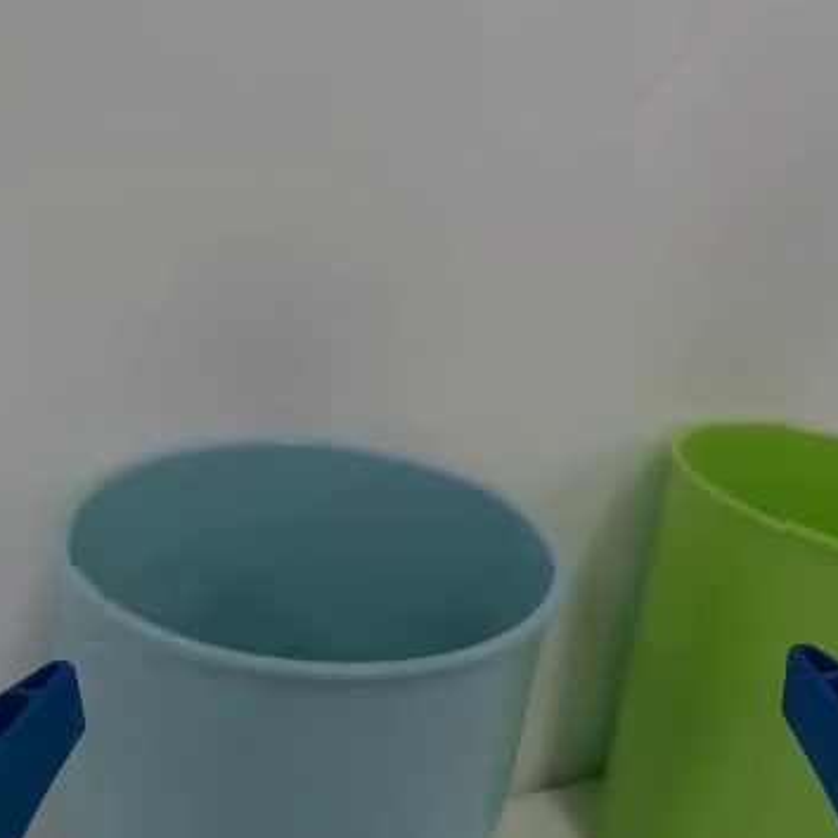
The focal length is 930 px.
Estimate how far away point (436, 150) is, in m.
0.376
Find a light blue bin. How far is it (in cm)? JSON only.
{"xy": [297, 753], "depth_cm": 24.5}
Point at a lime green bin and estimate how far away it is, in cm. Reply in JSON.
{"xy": [706, 806], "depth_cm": 42.4}
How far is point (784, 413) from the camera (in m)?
0.512
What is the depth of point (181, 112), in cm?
33.1
